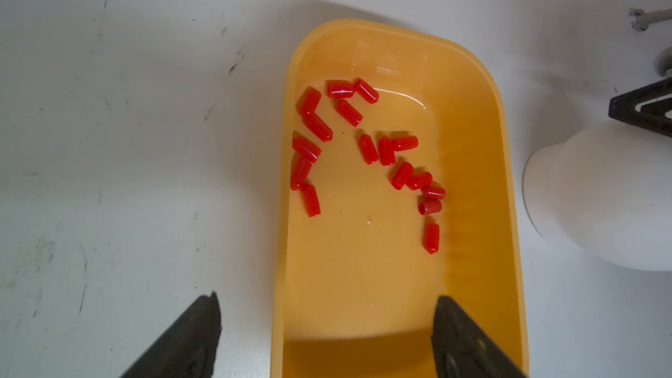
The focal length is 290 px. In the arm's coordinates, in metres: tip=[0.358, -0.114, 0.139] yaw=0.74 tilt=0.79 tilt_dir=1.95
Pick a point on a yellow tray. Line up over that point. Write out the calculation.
Yellow tray: pixel (359, 282)
Going straight down, the gripper lands at: (269, 265)
Error right in the picture ≈ 0.070 m
Error up in the picture ≈ -0.014 m
Picture right, in the arm's axes = (cos(yaw), sin(yaw)) = (cos(0.74), sin(0.74)) = (0.738, 0.674)
Picture up, in the arm's axes = (-sin(yaw), cos(yaw)) = (-0.674, 0.738)
Move = error right × picture right + error up × picture up = 0.070 × (0.738, 0.674) + (-0.014) × (-0.674, 0.738) = (0.061, 0.037) m
Target = tip + move = (0.358, -0.114) + (0.061, 0.037) = (0.419, -0.077) m
Distance to move = √(0.061² + 0.037²) = 0.071 m
Already lined up (within 0.02 m)? 0.071 ≥ 0.02, so no
